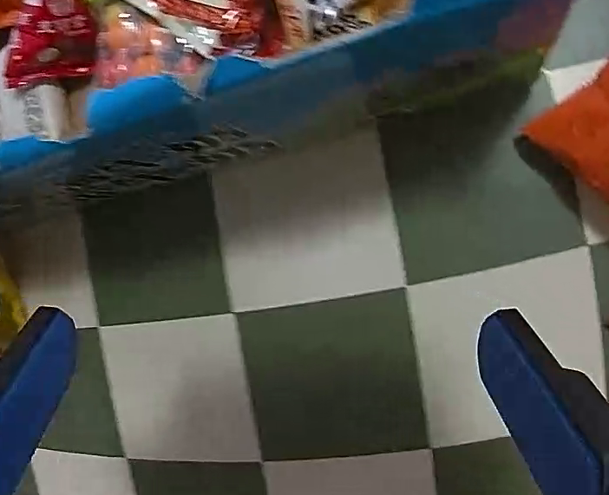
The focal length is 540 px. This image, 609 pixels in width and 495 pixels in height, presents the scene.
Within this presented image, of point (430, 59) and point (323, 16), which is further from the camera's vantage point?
point (323, 16)

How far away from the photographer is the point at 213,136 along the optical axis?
16.6 cm

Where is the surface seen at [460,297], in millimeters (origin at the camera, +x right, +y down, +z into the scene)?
(64, 22, 216)

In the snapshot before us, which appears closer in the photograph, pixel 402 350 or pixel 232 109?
pixel 232 109

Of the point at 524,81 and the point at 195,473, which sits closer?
the point at 524,81

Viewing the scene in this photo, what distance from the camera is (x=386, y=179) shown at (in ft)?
0.73

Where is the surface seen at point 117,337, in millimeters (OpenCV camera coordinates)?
(-94, 48, 262)

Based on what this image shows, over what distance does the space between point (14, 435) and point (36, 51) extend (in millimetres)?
201

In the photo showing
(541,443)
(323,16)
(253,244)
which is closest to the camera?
(541,443)

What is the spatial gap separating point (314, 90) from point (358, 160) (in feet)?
0.29

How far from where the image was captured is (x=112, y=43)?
0.22 m

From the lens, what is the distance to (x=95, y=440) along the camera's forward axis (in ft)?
0.88

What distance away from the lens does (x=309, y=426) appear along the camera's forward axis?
0.23 meters

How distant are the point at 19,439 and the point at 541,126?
0.652ft

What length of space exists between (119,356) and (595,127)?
0.796ft

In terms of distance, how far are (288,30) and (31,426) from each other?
0.468 feet

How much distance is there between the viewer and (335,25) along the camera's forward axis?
16.2 centimetres

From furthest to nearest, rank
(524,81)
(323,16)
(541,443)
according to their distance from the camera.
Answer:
(524,81), (323,16), (541,443)

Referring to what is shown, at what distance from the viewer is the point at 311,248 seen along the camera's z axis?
0.23 meters

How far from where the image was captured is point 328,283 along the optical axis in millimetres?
232

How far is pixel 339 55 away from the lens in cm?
11.5

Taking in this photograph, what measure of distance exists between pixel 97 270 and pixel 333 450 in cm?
14.7

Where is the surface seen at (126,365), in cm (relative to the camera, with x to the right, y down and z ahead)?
(-9.0, 6.3, 26.1)
